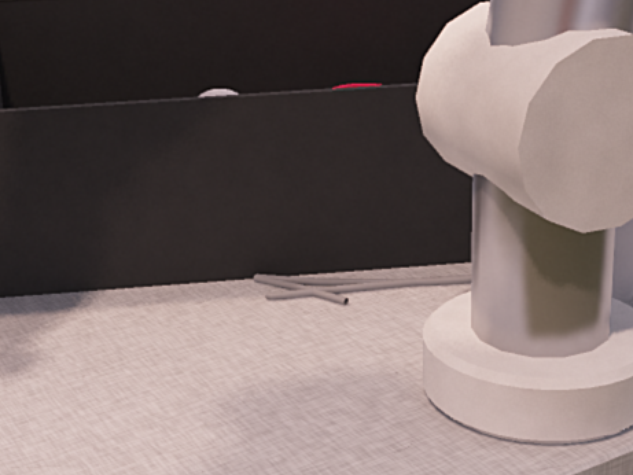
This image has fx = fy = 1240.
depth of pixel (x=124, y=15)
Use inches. 43.7
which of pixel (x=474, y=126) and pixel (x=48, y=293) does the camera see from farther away pixel (x=48, y=293)
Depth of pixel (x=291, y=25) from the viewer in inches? 44.6
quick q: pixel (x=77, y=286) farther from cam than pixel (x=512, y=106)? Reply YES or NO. YES
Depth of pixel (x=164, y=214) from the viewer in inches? 30.2
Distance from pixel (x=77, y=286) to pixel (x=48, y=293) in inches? 0.7
